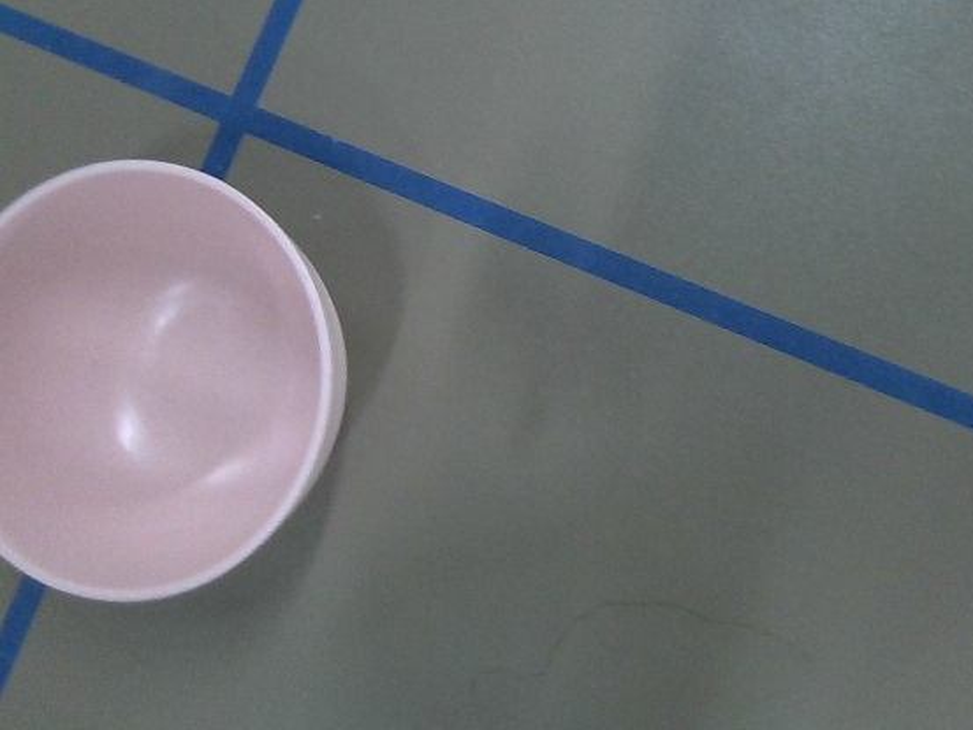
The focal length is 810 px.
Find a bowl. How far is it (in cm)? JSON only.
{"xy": [173, 377], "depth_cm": 27.6}
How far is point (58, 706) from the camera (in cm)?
27.9
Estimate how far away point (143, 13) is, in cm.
29.8
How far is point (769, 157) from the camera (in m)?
0.272
